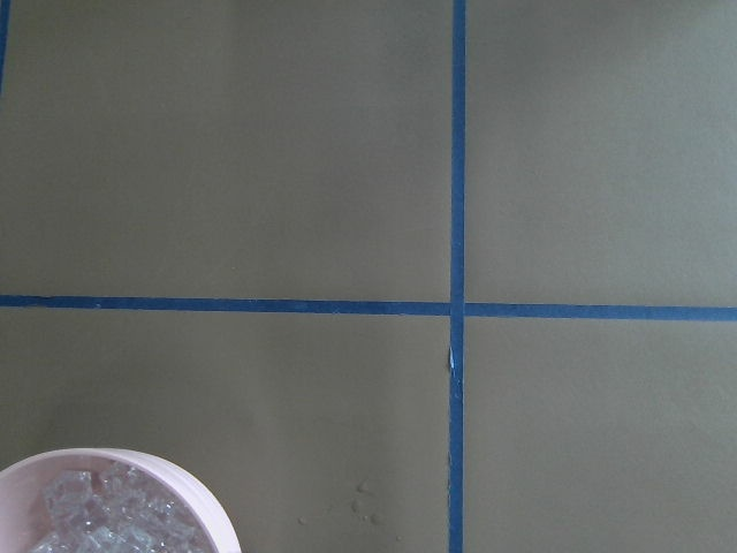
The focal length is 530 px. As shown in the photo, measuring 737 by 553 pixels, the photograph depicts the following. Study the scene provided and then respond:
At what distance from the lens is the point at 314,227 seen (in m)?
0.423

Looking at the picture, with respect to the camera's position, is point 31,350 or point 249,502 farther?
point 31,350

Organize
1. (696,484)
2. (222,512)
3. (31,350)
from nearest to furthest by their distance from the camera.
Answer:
(222,512) < (696,484) < (31,350)

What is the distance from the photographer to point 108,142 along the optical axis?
45.0 centimetres

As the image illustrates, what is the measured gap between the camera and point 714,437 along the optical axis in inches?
14.83

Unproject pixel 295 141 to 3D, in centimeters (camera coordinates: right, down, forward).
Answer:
(-6.0, -10.8, 43.2)

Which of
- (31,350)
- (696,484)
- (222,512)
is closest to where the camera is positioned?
(222,512)

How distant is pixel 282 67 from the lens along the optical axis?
44.0 cm

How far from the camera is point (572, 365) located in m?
0.391

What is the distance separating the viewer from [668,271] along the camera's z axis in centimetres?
39.1

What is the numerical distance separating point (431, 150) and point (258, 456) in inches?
10.75

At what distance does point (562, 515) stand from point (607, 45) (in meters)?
0.355

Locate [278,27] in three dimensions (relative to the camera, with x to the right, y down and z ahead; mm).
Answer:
(-76, -207, 444)

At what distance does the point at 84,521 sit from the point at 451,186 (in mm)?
363

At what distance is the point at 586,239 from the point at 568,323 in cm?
6.5

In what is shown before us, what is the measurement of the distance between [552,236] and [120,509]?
37.1cm

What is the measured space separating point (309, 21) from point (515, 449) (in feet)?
1.235

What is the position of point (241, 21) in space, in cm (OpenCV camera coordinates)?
(-10.8, -21.4, 44.8)

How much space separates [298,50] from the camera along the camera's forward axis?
44.0 centimetres

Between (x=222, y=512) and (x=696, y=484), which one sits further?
(x=696, y=484)

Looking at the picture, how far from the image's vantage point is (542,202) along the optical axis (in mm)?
406

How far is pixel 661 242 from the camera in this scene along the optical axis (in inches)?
15.51
